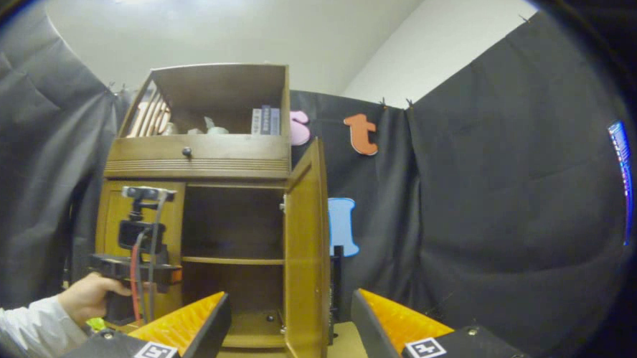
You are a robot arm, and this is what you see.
Between the surface at (437, 144) and the cabinet at pixel (201, 158), how far is it?
Options: 1.135 metres | 0.644 metres
1.135 metres

Give me the depth of the cabinet at pixel (201, 158).
Options: 0.331 metres | 0.849 metres | 1.361 metres | 0.530 metres
0.530 metres

Tell me how far it is between the surface at (194, 189) and the surface at (244, 245).
Options: 0.344 metres | 0.677 metres
0.344 metres

